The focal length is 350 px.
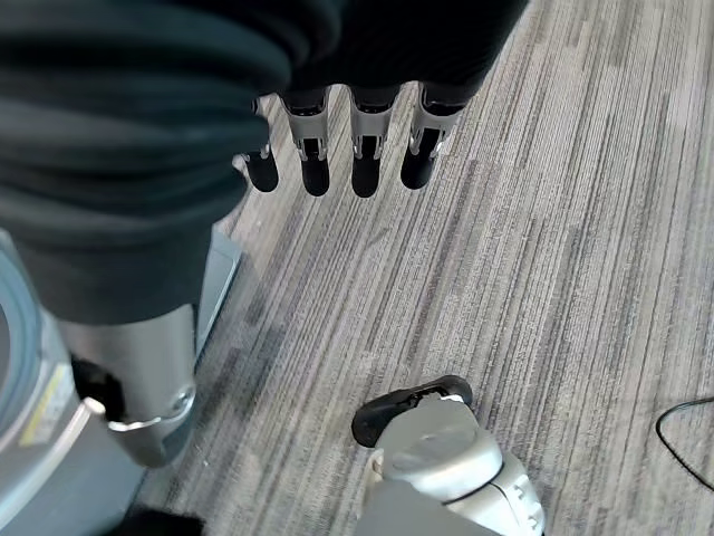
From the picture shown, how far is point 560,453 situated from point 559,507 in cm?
6.5

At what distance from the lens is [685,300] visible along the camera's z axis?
483mm

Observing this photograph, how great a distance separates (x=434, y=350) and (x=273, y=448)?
0.282 meters

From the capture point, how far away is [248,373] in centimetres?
56.3

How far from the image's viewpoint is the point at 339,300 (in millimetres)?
563

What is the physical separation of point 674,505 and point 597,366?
185 mm

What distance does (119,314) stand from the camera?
61 millimetres

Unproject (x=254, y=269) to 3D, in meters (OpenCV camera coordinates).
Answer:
(-0.147, -0.026, 0.607)

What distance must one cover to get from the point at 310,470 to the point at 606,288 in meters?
0.500

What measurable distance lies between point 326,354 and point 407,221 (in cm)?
25.3

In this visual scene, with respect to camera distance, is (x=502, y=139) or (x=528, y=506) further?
(x=502, y=139)

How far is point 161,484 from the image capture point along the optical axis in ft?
1.798

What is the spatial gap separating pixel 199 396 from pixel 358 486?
0.284m

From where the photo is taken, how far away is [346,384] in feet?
1.741

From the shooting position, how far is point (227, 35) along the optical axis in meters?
0.050

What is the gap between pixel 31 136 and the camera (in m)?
0.045

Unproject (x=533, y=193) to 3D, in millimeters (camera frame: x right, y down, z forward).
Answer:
(306, -143, 555)

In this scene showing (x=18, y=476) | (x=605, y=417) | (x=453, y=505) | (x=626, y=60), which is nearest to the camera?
(x=453, y=505)

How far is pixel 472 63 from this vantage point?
0.083 meters

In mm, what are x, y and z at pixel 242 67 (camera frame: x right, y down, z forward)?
(-15, -34, 55)

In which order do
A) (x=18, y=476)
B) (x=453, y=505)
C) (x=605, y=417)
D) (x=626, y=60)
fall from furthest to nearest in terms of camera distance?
1. (x=626, y=60)
2. (x=605, y=417)
3. (x=18, y=476)
4. (x=453, y=505)

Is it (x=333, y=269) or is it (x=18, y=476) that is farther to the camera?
(x=333, y=269)
